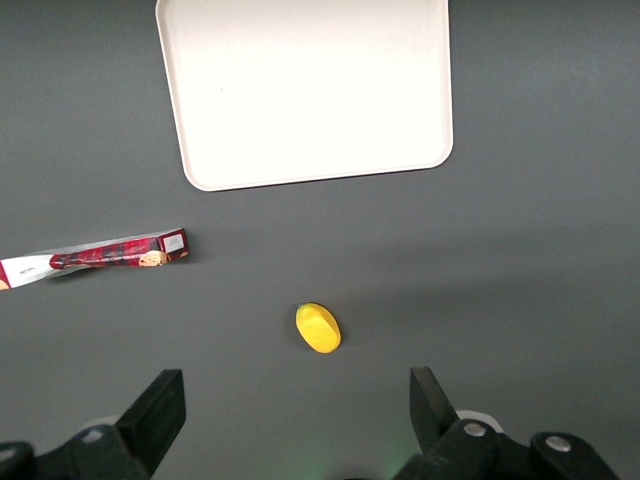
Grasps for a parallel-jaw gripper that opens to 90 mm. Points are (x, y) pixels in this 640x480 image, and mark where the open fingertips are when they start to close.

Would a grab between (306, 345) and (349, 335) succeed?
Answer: Yes

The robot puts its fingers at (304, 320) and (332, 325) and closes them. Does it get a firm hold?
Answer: No

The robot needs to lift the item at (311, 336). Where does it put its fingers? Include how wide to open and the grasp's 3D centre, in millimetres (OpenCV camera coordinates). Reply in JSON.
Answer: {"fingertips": [[291, 320], [345, 325]], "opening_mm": 82, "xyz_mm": [-7, 119, 593]}

